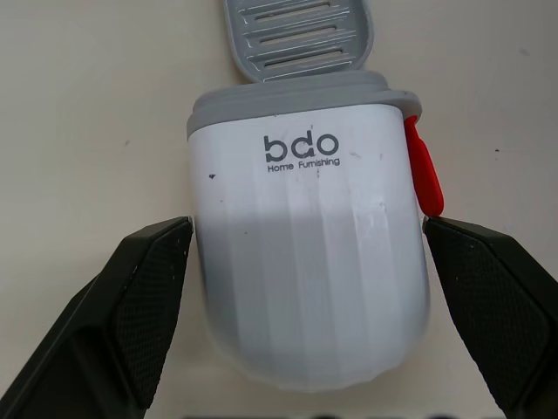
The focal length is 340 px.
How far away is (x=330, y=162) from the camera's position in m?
0.086

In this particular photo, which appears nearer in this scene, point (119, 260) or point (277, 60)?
point (119, 260)

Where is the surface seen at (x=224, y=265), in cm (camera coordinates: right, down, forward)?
(-1.4, 1.4, 8.5)

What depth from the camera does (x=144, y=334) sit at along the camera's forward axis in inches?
2.68

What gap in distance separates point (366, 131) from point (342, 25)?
0.211 feet

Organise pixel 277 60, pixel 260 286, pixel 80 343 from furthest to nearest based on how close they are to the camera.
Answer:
pixel 277 60
pixel 260 286
pixel 80 343

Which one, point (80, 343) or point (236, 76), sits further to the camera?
point (236, 76)

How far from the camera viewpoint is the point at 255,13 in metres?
0.132

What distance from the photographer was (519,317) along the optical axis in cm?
6.3

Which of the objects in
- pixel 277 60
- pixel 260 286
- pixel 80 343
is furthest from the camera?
pixel 277 60

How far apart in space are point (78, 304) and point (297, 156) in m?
0.057

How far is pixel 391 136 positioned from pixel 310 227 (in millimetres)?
33

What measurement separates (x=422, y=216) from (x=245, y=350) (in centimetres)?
6.5

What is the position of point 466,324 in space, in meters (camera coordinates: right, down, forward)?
(0.045, 0.027, 0.080)

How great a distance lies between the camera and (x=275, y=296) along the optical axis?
0.267 feet

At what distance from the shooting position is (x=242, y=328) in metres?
0.081

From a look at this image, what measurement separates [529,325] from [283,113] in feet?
0.228

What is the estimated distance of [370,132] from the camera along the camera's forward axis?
88 millimetres

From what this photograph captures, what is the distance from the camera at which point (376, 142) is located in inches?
3.45

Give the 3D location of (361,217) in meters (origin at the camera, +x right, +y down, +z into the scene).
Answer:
(0.020, 0.002, 0.083)

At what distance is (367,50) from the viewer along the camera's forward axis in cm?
12.5

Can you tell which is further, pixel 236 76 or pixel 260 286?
pixel 236 76

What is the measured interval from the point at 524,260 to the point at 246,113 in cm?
7.1
